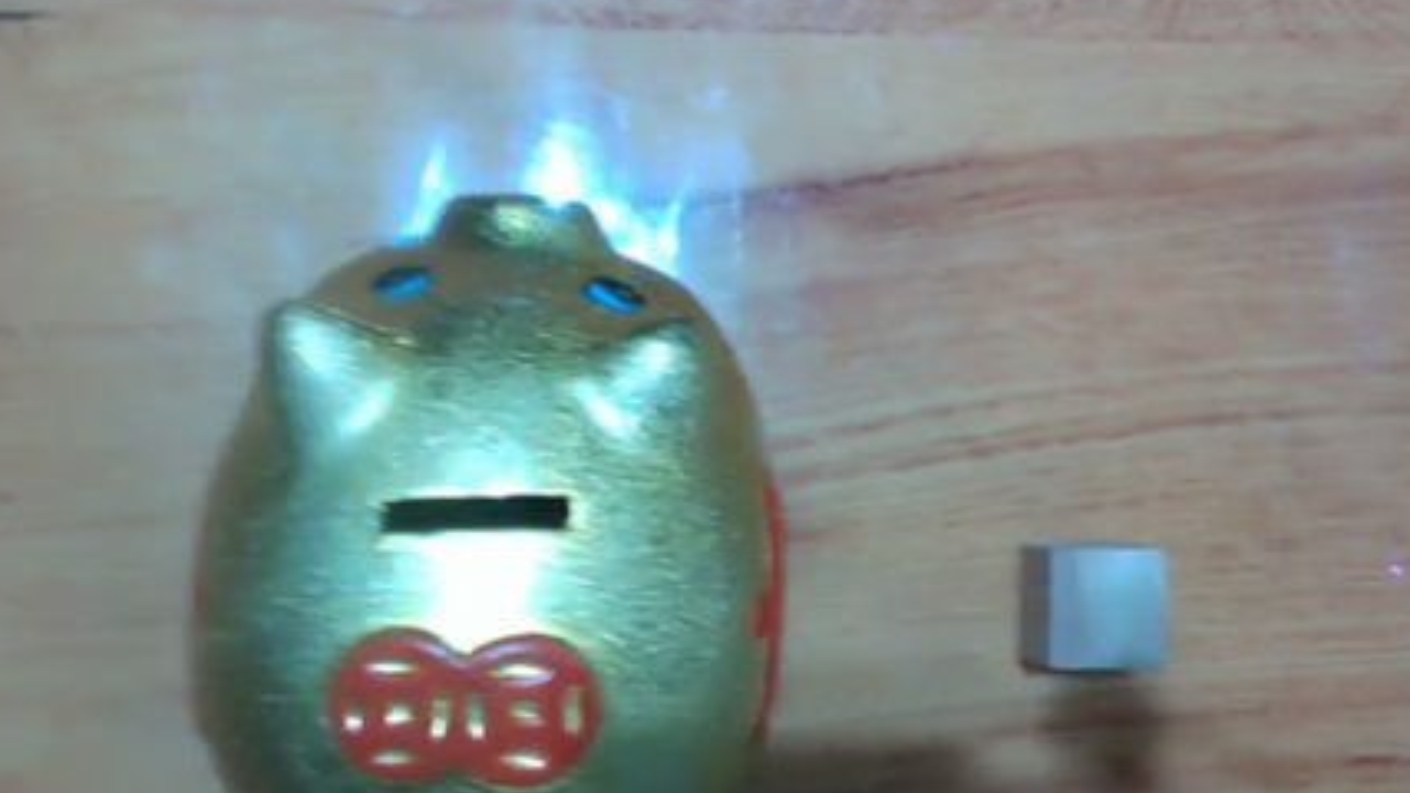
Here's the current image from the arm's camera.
Determine whether the cube @ <1094, 612> is narrower than 50 mm.
A: Yes
B: No
Answer:
A
Can you measure the pig @ <483, 612> to the cube @ <1094, 612>?
A: 587 mm
B: 171 mm
C: 92 mm
D: 316 mm
Answer:
B
